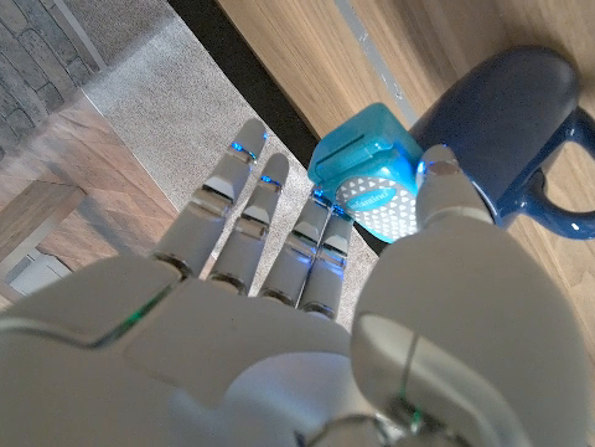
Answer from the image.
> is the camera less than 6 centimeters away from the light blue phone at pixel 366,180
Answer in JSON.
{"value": false}
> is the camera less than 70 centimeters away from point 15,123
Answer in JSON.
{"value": true}
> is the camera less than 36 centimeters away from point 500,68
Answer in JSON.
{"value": true}
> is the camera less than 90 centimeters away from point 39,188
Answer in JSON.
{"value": true}
